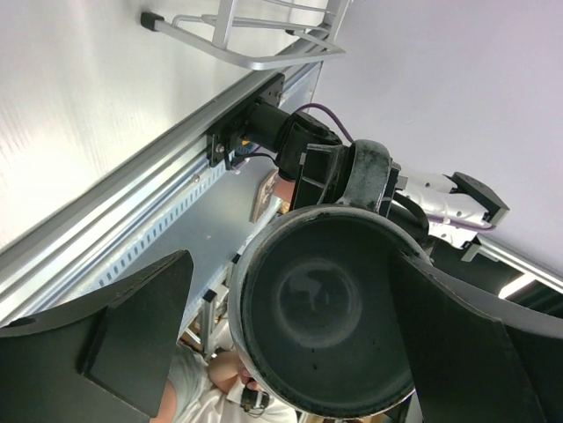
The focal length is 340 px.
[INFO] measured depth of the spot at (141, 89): 30.0 cm
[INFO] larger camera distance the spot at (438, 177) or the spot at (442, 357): The spot at (438, 177)
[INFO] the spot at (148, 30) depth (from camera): 27.3 cm
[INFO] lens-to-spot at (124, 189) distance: 35.1 cm
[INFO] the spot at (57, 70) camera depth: 22.2 cm
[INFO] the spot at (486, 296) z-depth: 9.0 cm
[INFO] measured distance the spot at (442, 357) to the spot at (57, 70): 26.7 cm
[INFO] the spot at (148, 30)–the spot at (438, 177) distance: 43.9 cm
